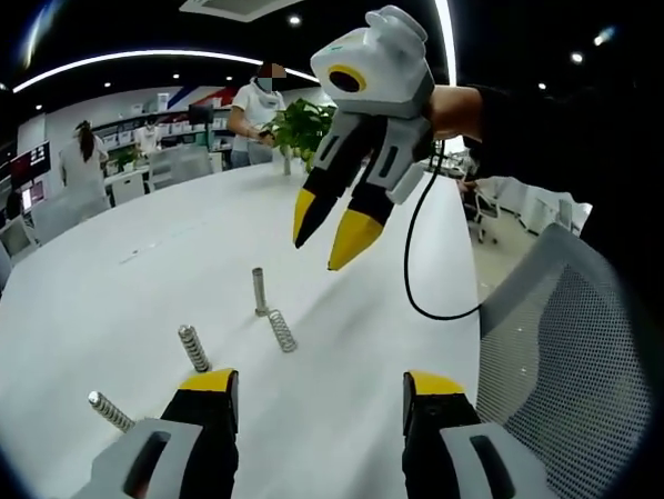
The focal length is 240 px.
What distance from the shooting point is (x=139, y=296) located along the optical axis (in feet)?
0.82

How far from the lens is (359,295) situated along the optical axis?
0.978 ft

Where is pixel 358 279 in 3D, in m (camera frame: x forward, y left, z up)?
(0.330, -0.037, -0.042)

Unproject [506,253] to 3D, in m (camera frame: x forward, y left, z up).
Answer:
(2.403, -2.240, -0.015)

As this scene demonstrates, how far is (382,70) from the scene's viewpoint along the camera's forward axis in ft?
0.37

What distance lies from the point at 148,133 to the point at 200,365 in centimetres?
431.0

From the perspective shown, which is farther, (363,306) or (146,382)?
(363,306)

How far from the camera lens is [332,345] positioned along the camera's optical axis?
0.730 ft

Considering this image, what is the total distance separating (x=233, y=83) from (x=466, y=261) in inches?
256.68

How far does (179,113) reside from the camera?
12.352 ft

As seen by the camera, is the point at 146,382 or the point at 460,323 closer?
the point at 146,382

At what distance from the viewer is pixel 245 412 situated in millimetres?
147

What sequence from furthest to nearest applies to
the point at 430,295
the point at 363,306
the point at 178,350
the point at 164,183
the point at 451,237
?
the point at 164,183, the point at 451,237, the point at 430,295, the point at 363,306, the point at 178,350

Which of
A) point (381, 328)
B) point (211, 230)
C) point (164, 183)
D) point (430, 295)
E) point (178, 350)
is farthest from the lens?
point (164, 183)

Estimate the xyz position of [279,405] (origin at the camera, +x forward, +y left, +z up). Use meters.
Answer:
(0.158, 0.043, -0.127)

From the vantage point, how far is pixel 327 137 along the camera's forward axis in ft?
0.64

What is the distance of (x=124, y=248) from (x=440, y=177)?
1.78 m

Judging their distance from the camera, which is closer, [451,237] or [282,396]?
[282,396]

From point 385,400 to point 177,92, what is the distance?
6210 millimetres

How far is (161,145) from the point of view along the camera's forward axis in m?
3.63

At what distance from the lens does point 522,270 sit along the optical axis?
0.779 ft

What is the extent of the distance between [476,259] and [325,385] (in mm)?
2558
